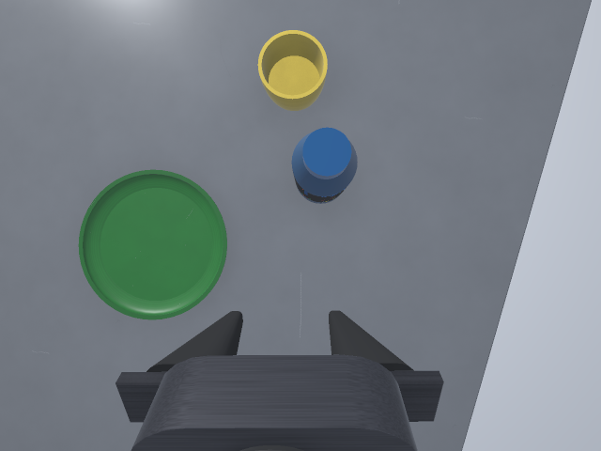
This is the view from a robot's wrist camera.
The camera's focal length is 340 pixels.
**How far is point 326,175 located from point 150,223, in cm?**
18.5

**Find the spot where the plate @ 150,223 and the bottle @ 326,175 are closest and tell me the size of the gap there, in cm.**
7.1

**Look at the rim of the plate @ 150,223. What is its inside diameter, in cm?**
12.6

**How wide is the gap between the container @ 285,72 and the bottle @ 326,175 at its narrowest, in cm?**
3.9

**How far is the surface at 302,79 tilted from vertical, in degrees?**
90

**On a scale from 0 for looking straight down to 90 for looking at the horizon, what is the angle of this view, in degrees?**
2

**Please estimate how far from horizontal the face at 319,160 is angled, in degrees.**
0

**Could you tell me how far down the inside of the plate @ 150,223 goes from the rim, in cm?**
0.7

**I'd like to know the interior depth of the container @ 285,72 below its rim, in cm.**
3.0

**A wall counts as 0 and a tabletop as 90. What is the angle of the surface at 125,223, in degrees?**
90

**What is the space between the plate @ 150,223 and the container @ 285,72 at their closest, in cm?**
10.0

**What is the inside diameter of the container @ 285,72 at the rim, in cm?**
5.1

